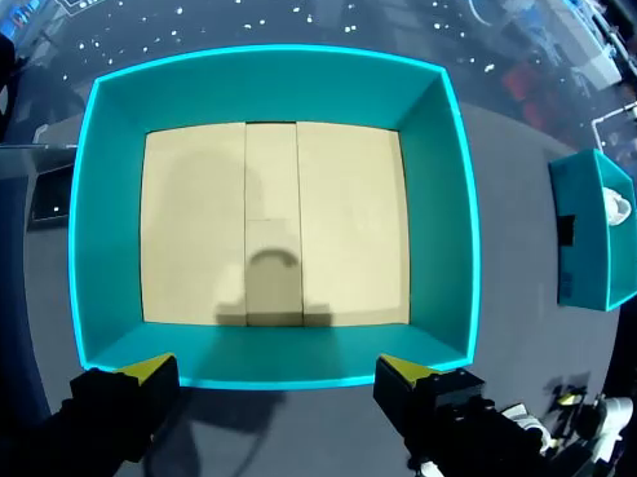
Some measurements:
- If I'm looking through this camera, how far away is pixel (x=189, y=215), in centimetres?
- Somewhere near 31 centimetres.
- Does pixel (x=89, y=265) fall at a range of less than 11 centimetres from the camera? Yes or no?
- no
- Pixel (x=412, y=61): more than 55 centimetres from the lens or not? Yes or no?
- no
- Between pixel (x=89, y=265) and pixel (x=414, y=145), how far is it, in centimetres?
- About 39 centimetres apart.
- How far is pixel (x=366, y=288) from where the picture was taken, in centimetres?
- Maybe 34 centimetres.
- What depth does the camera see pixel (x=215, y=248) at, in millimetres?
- It's roughly 316 millimetres from the lens.
